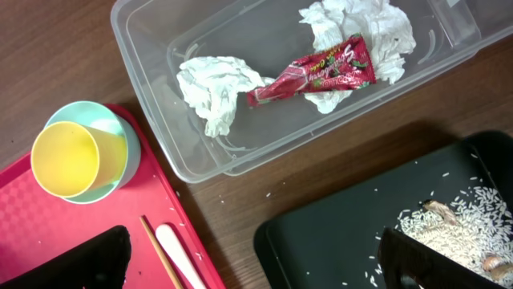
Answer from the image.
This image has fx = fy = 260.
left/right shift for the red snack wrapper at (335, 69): right by 3.3 in
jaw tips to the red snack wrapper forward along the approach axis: 8.1 in
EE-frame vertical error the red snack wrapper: up by 1.1 in
